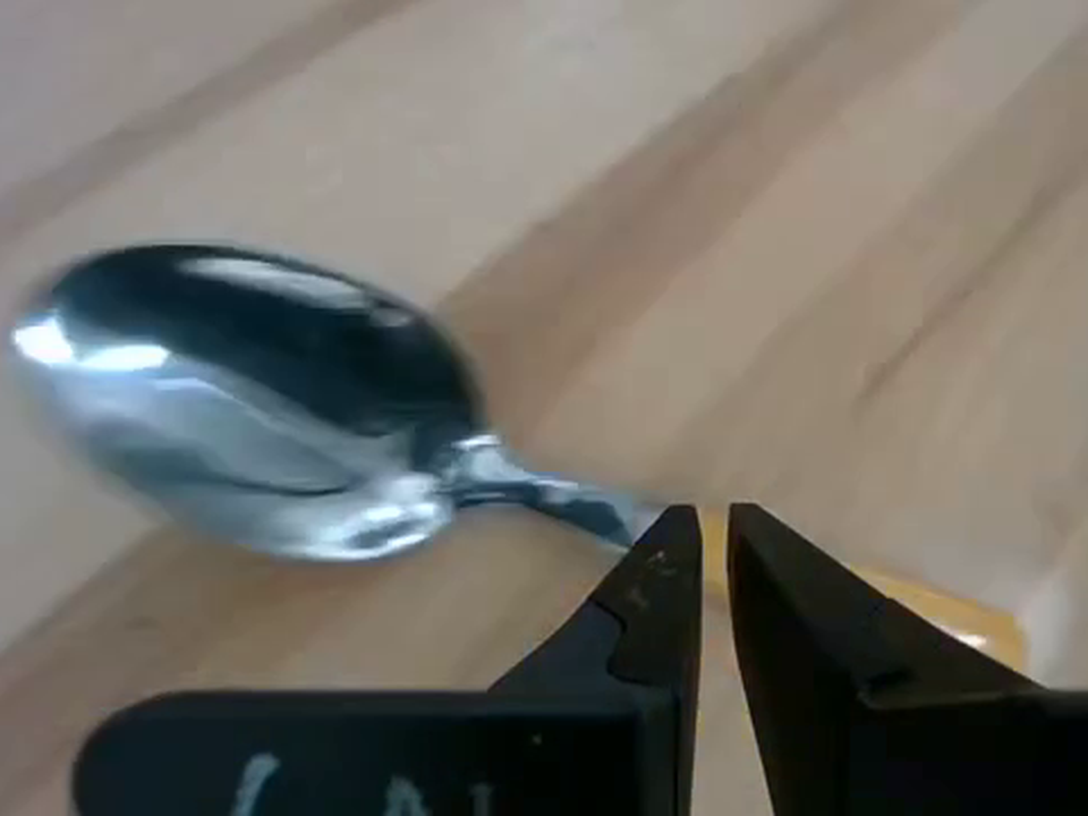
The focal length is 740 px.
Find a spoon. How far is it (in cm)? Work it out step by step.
Location: (252, 384)
Endpoints: (282, 556), (384, 296)
Apparent size = √((384 - 282)² + (556 - 296)²) = 279 px
True size ≈ 4.2 cm
Depth = focal length × true size / apparent size = 740 × 4.2 / 279 = 11.1 cm
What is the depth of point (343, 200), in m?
0.116
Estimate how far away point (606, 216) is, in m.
0.135
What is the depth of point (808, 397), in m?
0.152
